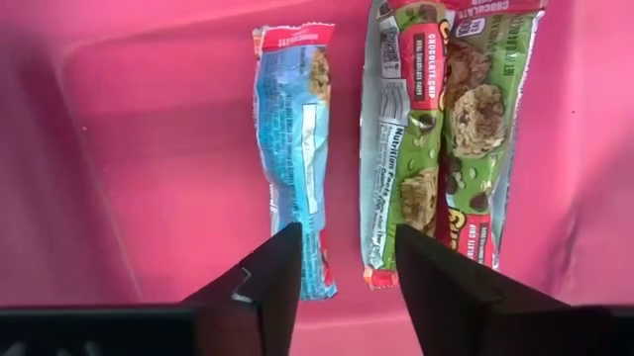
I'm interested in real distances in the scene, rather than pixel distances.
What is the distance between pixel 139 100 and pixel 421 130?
13.3cm

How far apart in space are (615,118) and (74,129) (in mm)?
264

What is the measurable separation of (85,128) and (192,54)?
0.221 feet

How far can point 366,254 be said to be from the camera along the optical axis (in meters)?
0.15

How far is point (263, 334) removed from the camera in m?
0.06

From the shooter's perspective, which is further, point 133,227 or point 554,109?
point 133,227

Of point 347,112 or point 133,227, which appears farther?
point 133,227

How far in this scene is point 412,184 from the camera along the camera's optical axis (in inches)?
5.21

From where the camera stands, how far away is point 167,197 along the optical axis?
17.0 centimetres

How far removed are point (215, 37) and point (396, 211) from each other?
11.3cm

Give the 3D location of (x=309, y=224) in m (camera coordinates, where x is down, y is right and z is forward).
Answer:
(0.020, -0.005, 0.144)

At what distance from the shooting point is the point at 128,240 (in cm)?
17.8

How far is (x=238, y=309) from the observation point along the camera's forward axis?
53mm

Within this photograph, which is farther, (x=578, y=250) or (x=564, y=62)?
(x=578, y=250)

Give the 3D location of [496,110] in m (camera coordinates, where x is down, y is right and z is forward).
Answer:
(-0.027, 0.067, 0.121)

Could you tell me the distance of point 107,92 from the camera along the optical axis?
0.15 metres

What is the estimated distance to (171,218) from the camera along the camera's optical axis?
0.568 ft
